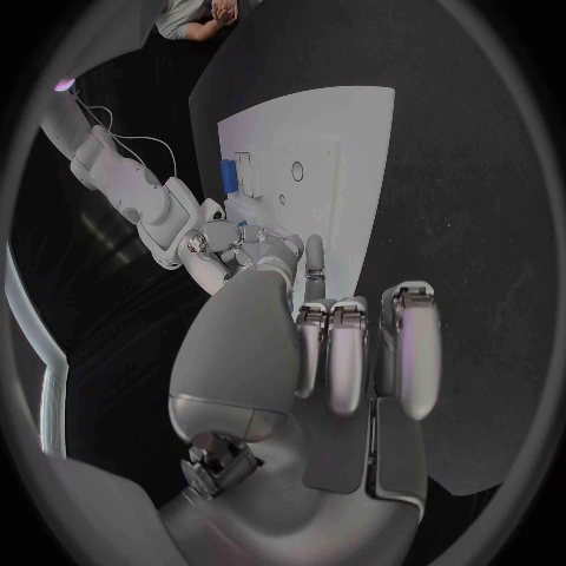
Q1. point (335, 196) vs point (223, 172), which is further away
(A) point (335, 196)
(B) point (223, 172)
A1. (B) point (223, 172)

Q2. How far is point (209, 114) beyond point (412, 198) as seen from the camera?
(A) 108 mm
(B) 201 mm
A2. (B) 201 mm

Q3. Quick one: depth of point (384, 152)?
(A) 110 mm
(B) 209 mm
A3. (A) 110 mm

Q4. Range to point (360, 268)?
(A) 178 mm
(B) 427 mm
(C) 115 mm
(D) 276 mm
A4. (A) 178 mm

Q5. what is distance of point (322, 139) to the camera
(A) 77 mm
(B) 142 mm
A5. (B) 142 mm

